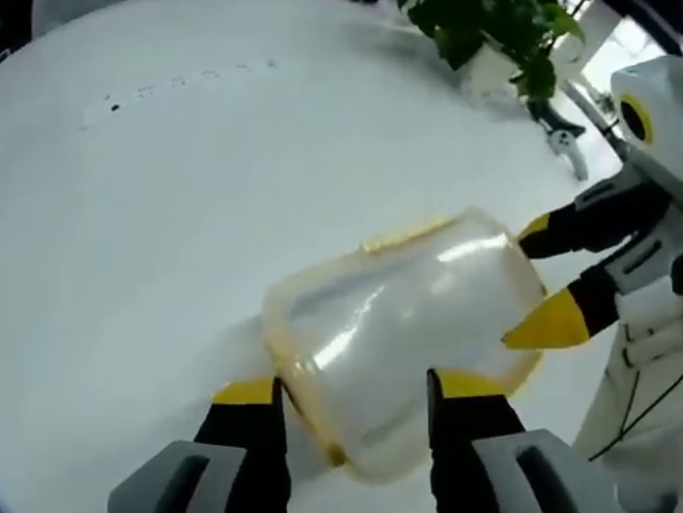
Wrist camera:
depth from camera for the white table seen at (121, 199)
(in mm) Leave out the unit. 186
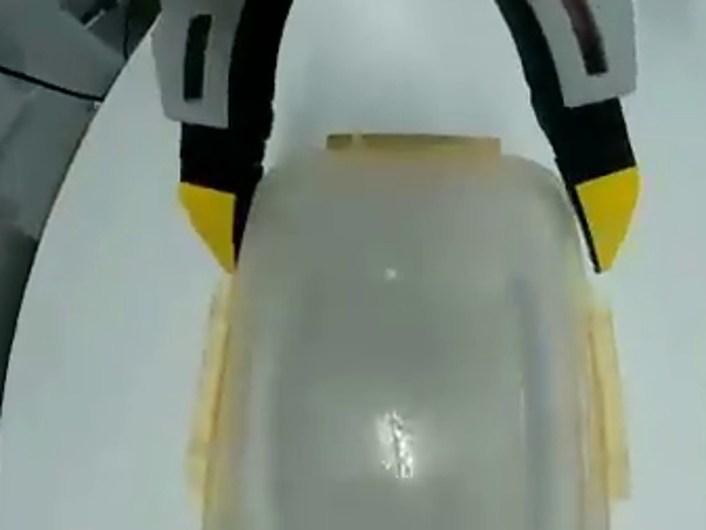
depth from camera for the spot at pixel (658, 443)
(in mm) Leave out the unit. 154
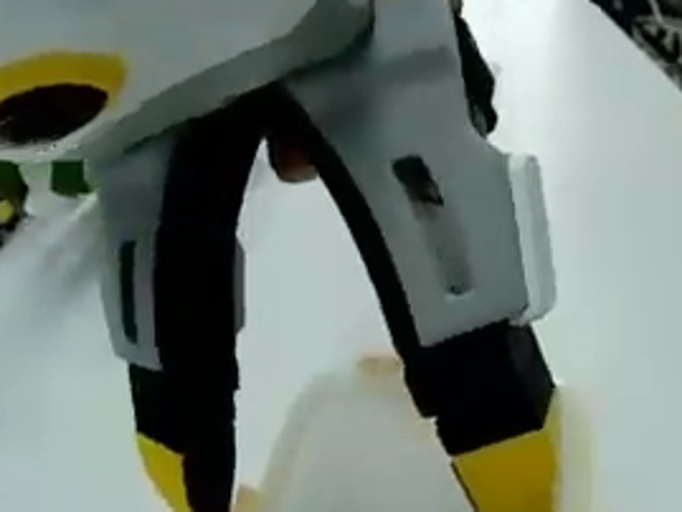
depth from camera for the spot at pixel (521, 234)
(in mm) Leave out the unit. 87
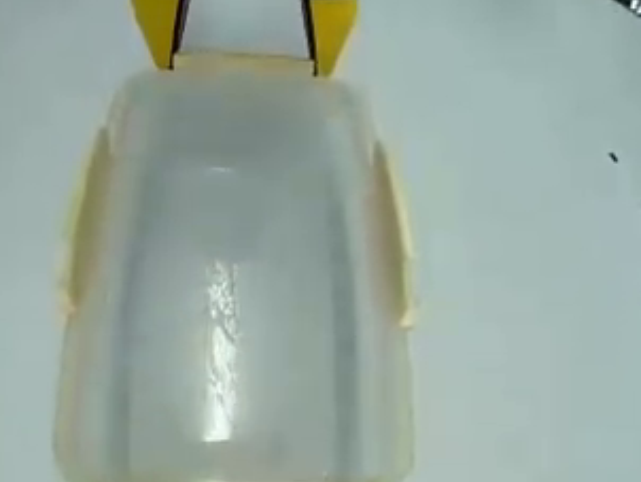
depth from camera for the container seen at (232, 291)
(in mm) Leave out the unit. 189
